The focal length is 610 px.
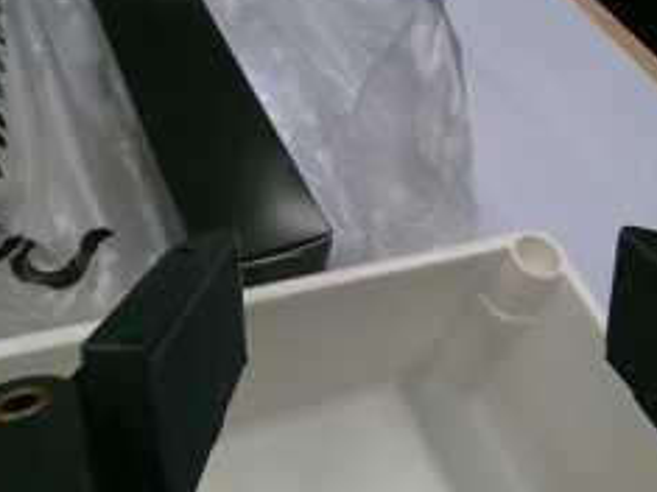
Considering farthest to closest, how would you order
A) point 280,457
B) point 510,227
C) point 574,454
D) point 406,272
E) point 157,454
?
point 510,227 → point 280,457 → point 574,454 → point 406,272 → point 157,454

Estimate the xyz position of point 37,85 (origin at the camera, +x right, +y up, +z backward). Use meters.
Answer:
(-0.111, 0.062, -0.240)

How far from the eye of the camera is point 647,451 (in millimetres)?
175

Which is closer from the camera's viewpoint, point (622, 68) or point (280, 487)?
point (280, 487)

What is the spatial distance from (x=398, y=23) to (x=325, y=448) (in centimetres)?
23.8

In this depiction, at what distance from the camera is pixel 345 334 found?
200 millimetres

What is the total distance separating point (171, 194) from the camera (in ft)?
0.709

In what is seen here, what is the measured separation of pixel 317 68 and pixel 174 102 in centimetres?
11.9

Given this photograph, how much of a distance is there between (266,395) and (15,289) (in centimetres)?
8.7

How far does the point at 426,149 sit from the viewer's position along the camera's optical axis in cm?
23.0

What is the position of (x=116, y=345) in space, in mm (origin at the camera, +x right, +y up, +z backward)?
(-22, -11, -67)

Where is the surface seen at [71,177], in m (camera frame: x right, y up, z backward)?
(-0.097, 0.026, -0.238)

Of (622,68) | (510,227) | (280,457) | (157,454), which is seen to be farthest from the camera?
(622,68)

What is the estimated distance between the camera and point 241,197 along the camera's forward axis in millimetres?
220

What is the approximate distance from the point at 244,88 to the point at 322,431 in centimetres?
14.1

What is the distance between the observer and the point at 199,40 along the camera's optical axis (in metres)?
0.267

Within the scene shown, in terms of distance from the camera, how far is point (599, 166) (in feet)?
1.183

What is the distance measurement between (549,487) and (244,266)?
13.6 cm

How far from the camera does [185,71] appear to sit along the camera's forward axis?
0.834 feet

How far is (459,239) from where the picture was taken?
0.298 metres

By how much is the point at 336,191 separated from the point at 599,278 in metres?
0.144

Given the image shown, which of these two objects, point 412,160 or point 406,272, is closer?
point 406,272
